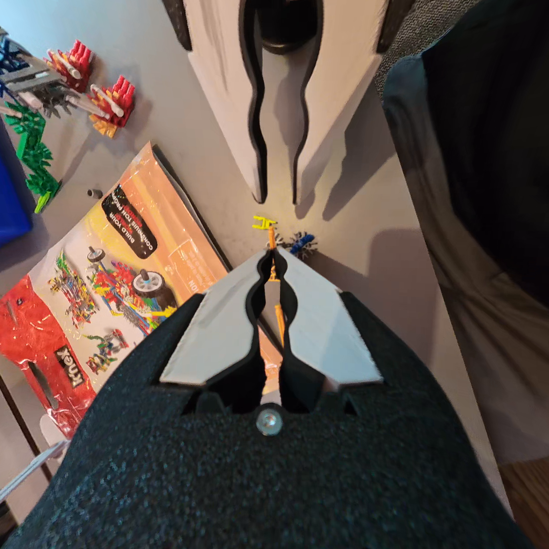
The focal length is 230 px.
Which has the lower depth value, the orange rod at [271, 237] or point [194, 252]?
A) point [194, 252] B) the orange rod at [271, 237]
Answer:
B
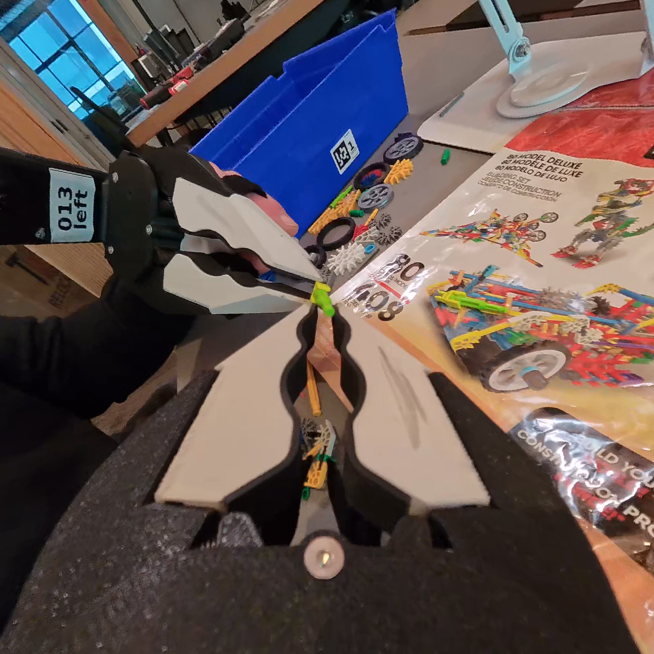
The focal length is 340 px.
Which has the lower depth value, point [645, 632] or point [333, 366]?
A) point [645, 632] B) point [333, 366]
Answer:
A
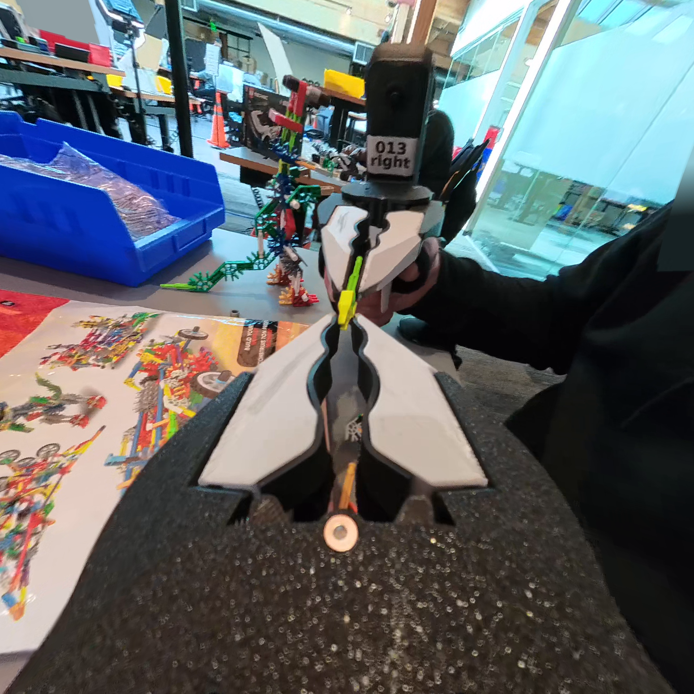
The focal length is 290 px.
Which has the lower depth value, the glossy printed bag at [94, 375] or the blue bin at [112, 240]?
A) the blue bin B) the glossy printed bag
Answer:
B
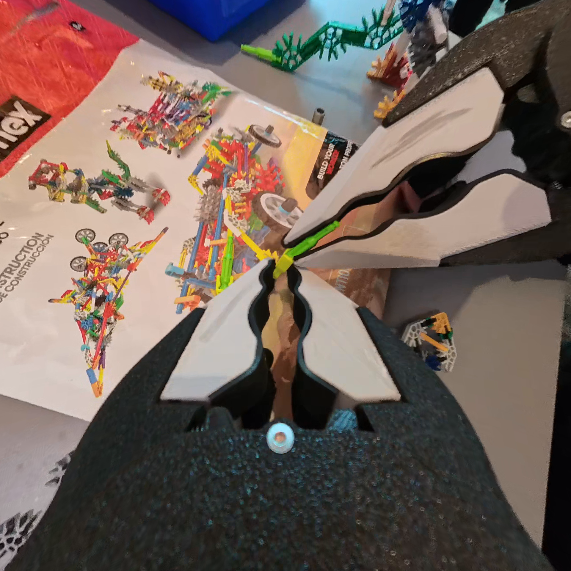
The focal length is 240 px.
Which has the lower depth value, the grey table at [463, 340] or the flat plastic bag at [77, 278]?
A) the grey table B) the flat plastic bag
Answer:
B
